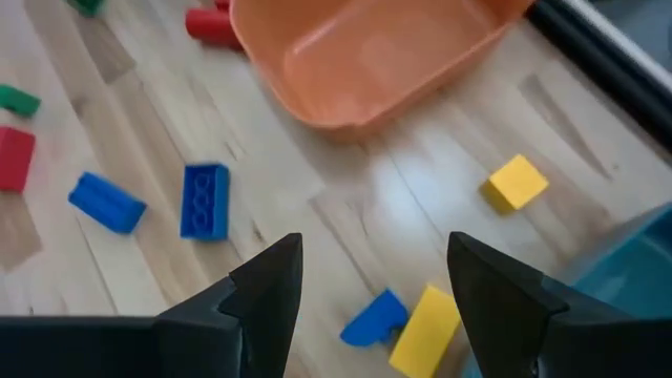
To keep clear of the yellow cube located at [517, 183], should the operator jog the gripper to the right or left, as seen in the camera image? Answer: left
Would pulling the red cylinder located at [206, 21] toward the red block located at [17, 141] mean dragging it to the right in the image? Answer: no
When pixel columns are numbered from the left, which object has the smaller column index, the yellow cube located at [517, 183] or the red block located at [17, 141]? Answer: the red block
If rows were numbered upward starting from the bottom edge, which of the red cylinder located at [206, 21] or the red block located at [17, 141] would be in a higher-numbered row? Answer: the red cylinder
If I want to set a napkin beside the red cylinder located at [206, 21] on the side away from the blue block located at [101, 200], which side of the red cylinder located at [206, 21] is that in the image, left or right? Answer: right
